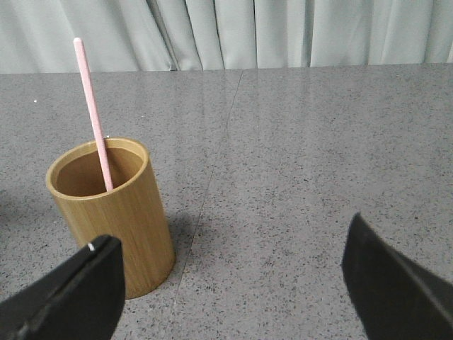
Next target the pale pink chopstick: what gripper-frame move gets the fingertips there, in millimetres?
125 mm to the left, 57 mm up, 209 mm forward

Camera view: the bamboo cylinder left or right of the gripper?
left

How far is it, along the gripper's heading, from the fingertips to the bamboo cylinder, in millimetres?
145 mm

